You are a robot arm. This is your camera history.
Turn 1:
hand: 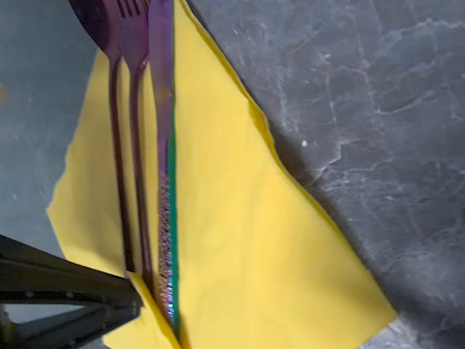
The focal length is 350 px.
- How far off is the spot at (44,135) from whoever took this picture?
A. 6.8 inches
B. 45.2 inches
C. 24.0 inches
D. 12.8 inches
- D
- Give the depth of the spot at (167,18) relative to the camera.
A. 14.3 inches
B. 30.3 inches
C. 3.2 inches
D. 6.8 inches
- D
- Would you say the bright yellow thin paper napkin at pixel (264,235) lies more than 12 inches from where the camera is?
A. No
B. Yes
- A
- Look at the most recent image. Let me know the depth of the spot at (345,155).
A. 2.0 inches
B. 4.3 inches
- B
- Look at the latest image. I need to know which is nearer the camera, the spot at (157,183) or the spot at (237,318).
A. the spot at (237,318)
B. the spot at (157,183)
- A
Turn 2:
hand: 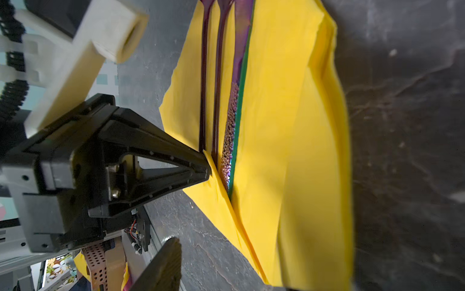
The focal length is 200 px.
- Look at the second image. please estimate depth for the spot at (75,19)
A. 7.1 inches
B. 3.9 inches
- B
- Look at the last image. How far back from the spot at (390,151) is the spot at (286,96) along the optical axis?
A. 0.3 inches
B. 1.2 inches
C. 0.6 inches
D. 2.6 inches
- B
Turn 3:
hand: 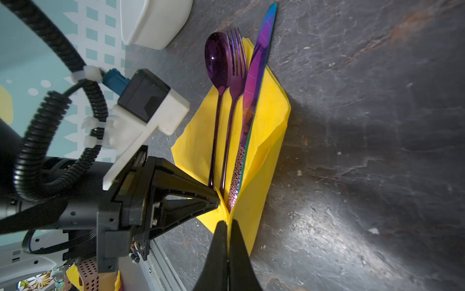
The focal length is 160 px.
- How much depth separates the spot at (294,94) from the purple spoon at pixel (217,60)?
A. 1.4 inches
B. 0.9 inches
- A
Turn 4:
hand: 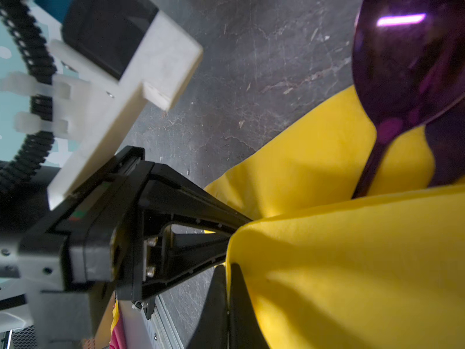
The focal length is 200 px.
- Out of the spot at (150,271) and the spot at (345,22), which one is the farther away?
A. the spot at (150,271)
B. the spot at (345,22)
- A
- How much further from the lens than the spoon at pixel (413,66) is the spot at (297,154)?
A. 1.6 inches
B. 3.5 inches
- A
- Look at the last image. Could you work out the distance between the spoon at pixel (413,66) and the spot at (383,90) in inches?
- 0.4 inches
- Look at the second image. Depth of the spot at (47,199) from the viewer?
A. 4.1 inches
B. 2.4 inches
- A
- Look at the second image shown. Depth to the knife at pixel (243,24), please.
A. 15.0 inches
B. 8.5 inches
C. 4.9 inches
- C
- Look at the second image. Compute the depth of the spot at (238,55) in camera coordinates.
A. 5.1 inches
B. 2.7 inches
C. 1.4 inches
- A
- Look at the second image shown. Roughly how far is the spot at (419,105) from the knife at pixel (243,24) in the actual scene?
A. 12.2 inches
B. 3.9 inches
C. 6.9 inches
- B
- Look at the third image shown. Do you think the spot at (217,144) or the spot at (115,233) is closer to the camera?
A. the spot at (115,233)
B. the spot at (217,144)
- A
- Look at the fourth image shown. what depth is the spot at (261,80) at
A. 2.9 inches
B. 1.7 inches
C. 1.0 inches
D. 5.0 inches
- D
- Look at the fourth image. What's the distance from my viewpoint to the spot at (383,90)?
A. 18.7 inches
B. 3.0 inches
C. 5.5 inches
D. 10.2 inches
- B
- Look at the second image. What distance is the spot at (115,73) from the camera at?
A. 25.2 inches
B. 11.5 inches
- A
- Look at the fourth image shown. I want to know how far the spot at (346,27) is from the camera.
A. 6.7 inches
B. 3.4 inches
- B
